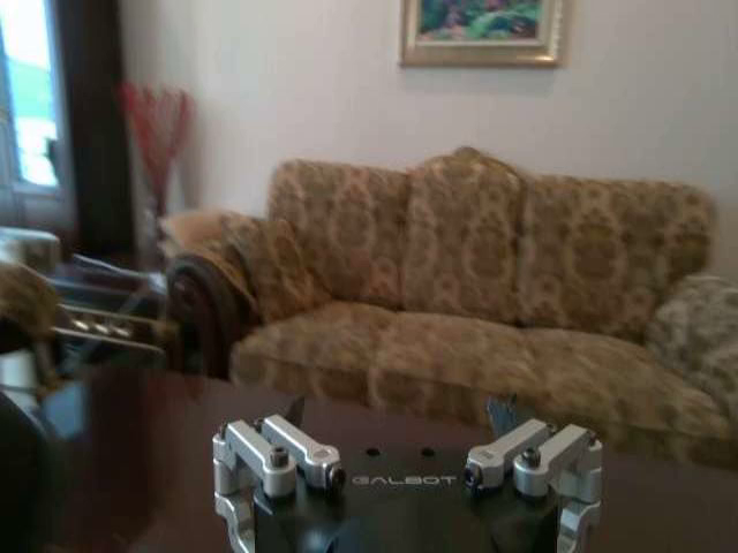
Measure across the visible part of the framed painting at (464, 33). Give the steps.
Physical size ~ 80.7 cm
Endpoints: (403, 33), (563, 33)
Size in the image = 563 - 403 = 160 px
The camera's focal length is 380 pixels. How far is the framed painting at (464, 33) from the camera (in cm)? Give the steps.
Depth = focal length * physical size / size in the image = 380 * 80.7 / 160 = 191.7 cm
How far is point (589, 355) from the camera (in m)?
1.389
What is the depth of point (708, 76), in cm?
174.6
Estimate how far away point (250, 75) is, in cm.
226.0
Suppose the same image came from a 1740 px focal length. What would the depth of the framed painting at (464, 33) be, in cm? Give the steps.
Depth = focal length * physical size / size in the image = 1740 * 80.7 / 160 = 877.6 cm
